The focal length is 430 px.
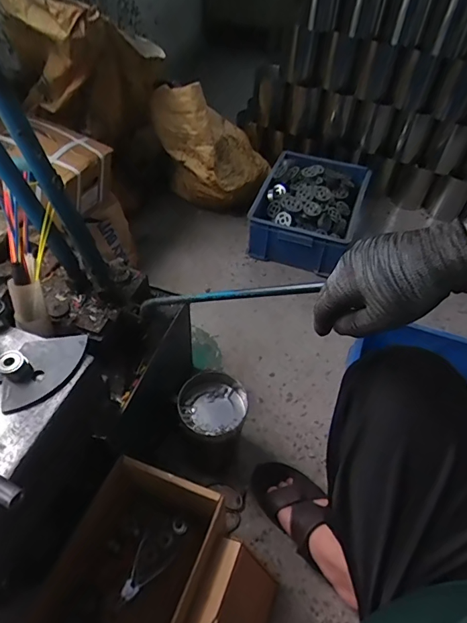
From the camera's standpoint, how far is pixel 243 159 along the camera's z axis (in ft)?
4.697

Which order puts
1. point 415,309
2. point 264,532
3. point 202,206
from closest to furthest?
point 415,309 → point 264,532 → point 202,206

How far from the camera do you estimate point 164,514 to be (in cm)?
80.2

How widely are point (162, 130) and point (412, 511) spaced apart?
1.166 meters

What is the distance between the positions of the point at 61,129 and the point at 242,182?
1.814 feet

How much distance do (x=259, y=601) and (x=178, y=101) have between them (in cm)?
115.8

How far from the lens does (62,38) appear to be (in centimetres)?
90.4

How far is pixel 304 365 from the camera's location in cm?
106.7

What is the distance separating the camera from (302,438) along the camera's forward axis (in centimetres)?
97.6

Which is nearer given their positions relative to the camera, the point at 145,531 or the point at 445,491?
the point at 445,491

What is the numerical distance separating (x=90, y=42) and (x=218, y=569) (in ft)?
3.548

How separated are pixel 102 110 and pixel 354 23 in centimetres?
76.8

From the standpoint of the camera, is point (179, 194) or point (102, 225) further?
point (179, 194)

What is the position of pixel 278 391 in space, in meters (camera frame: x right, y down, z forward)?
(0.108, 0.194, 1.045)

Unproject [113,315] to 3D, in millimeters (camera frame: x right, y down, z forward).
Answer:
(-197, 7, 711)

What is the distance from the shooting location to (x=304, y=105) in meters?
1.465

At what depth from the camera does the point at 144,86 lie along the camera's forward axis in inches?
45.57

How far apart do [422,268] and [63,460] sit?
0.706 meters

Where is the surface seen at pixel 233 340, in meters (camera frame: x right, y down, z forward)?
(0.001, 0.077, 1.134)

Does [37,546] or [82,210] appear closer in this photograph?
[37,546]

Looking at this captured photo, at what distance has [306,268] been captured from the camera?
4.403 feet

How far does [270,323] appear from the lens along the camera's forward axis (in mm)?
1118

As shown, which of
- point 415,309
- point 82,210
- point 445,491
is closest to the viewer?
point 415,309
